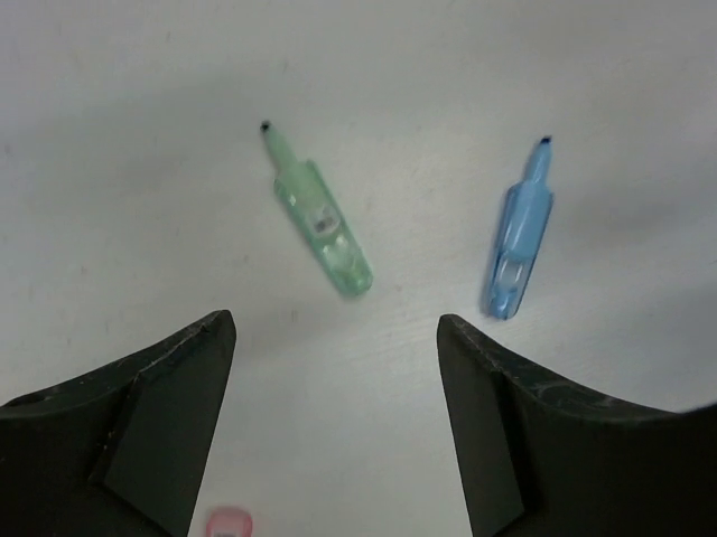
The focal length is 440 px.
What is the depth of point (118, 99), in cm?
25.6
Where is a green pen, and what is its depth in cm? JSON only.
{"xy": [299, 187], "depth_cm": 25.4}
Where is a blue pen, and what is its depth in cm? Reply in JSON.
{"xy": [529, 198], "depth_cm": 26.6}
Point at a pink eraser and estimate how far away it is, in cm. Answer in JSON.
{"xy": [227, 520], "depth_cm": 26.7}
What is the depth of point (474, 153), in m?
0.274
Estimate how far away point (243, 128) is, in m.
0.262
